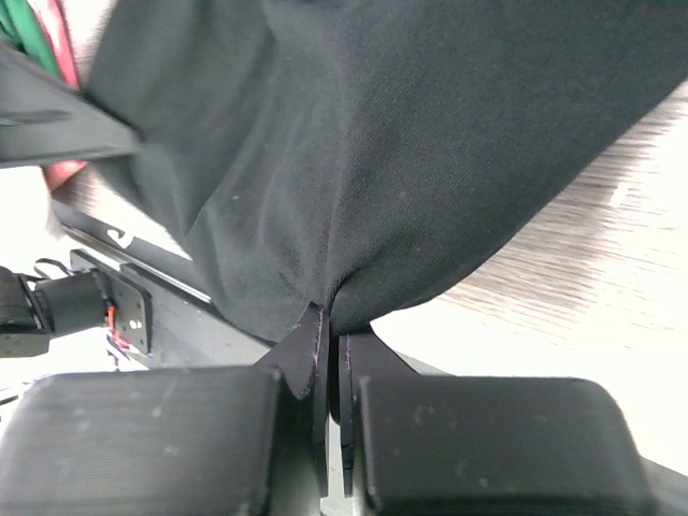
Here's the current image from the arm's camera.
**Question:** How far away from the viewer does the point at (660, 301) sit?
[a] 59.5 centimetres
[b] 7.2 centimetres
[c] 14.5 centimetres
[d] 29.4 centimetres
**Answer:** c

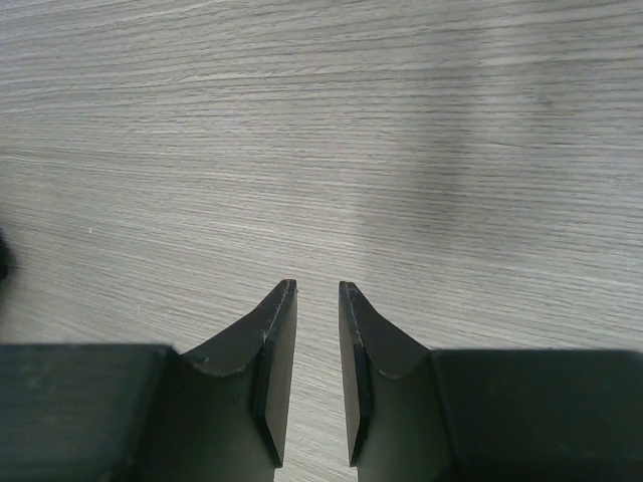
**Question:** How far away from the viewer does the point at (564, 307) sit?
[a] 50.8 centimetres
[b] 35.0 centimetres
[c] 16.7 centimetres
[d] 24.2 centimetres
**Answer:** c

